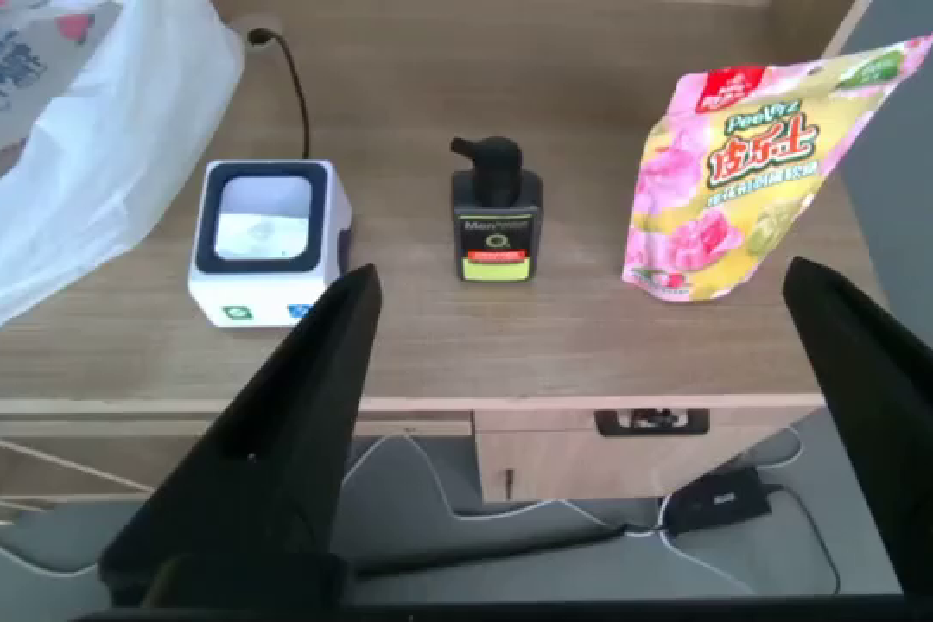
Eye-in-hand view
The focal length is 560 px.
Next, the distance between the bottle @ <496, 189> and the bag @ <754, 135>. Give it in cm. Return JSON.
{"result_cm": 18.3}
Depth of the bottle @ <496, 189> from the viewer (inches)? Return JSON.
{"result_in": 15.0}
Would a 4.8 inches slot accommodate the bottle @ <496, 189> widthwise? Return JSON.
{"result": true}
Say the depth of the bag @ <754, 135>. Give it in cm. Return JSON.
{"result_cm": 38.9}
